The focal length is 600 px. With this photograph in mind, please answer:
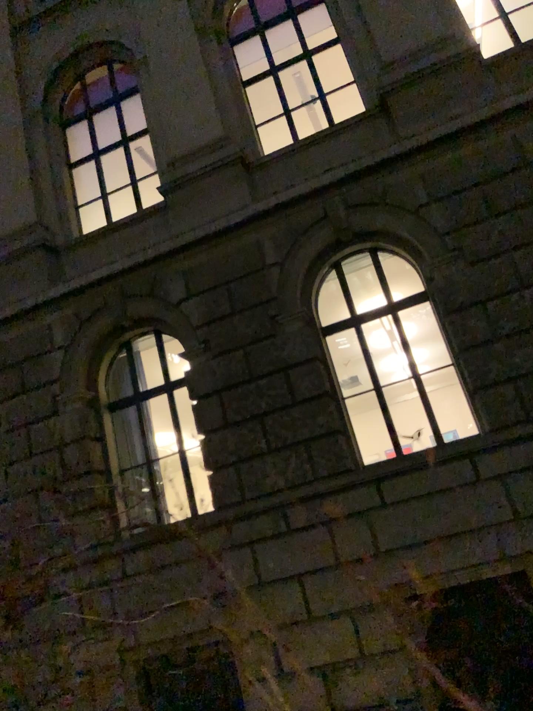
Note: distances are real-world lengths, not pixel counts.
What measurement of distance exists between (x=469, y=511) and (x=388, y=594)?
0.38m

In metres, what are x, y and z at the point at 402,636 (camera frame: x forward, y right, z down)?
(0.96, 0.22, 0.47)

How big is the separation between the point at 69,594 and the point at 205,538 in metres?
0.37

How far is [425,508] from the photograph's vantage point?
3.81 feet

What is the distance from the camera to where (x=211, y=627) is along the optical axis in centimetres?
144

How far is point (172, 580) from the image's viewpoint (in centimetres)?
143

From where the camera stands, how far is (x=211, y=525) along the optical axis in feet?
4.37

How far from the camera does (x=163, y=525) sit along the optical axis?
1.35 meters

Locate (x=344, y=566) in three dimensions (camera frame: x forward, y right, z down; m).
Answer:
(1.16, 0.15, 0.42)

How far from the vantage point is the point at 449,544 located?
899mm

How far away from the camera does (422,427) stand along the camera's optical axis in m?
1.46

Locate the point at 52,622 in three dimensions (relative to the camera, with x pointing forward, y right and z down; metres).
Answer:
(1.39, -0.50, 0.64)

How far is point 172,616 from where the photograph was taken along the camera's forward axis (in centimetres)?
148

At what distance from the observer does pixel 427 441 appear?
1.48 meters
